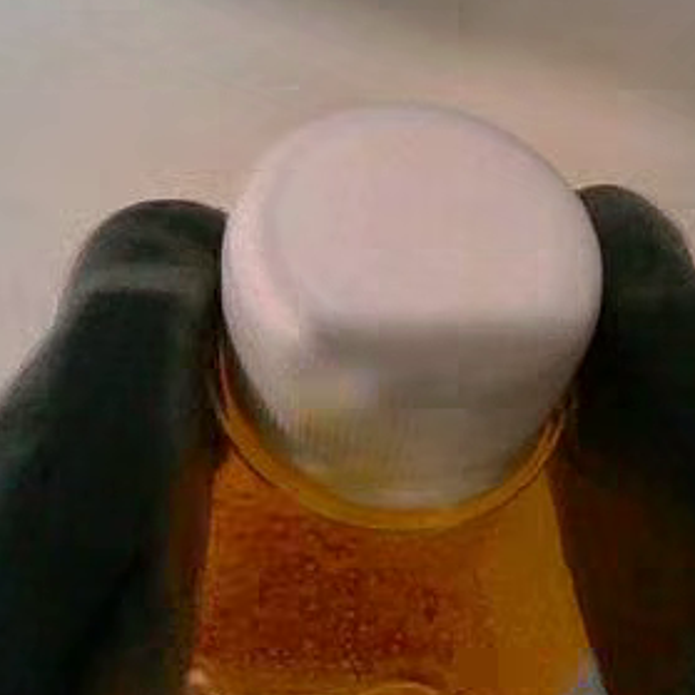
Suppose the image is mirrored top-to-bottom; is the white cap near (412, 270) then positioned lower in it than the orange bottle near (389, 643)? yes
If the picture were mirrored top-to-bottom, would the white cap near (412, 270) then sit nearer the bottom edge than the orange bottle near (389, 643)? yes
